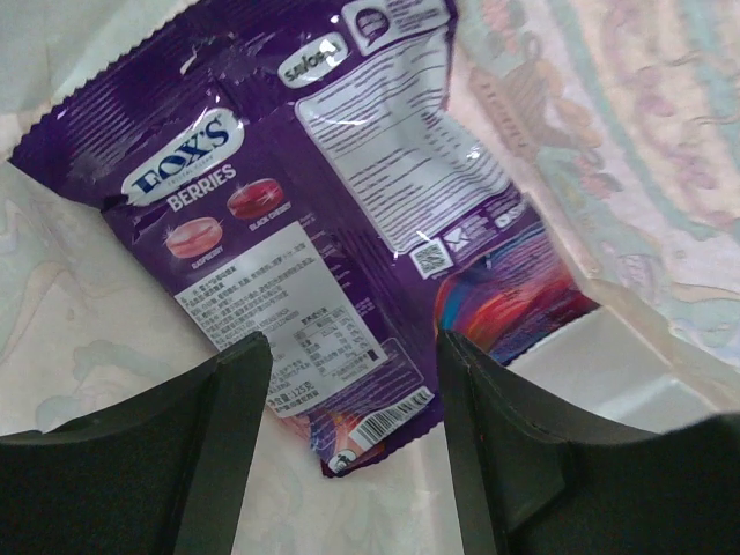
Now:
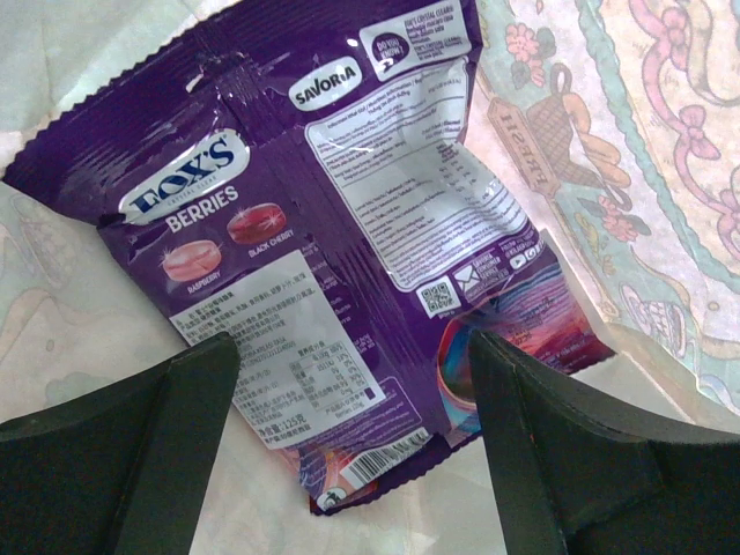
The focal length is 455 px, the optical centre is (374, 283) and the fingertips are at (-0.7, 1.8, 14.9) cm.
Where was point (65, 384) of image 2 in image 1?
[90, 351]
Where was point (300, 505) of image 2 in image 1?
[315, 462]
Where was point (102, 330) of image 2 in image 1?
[118, 302]
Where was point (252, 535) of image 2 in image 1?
[273, 489]
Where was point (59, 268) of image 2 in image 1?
[72, 244]
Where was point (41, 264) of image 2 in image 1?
[55, 239]
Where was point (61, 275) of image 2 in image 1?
[75, 251]
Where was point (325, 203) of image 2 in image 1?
[319, 175]
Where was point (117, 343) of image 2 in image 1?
[133, 315]
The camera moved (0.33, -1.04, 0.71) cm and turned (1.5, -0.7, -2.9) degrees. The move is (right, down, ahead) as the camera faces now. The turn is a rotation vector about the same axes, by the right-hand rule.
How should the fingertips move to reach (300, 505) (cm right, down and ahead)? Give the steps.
Same point in image 1: (315, 462)
Lens distortion: small
With the camera's turn undone = (315, 462) rotated by (-1.5, 0.7, 2.9) degrees = (311, 472)
Shift in y = 472 - 505 = -33 px
Pixels from centre = 472 - 283 = 189 px
Depth = (focal length * move down - pixels from centre * move ahead) / shift = (455 * (-1.04) - 189 * 0.71) / (-33) = (-473.2 - 134.19) / (-33) = -607.39 / (-33) = 18.4 cm
Right of the camera = (x - centre x) * depth / focal length = (300 - 374) * 18.4 / 455 = -3.0 cm
Down from the camera = (y - centre y) * depth / focal length = (505 - 283) * 18.4 / 455 = 9.0 cm
Offset = (right, down, depth) - fingertips = (-3.0, 9.0, 18.4) - (-0.7, 1.8, 14.9) = (-2.3, 7.2, 3.5) cm
Is that point where the fingertips would close? no
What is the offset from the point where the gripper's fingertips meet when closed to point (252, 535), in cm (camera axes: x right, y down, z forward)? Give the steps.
Same point in image 1: (273, 489)
Lens distortion: small
With the camera's turn undone = (273, 489) rotated by (-1.5, 0.7, 2.9) degrees = (267, 498)
Shift in y = 498 - 535 = -37 px
Pixels from centre = 498 - 283 = 215 px
Depth = (focal length * move down - pixels from centre * move ahead) / shift = (455 * (-1.04) - 215 * 0.71) / (-37) = (-473.2 - 152.65) / (-37) = -625.85 / (-37) = 16.9 cm
Right of the camera ≈ -4.6 cm
Down from the camera ≈ 9.5 cm
Offset = (right, down, depth) - fingertips = (-4.6, 9.5, 16.9) - (-0.7, 1.8, 14.9) = (-3.9, 7.7, 2.0) cm
Is that point where the fingertips would close? no
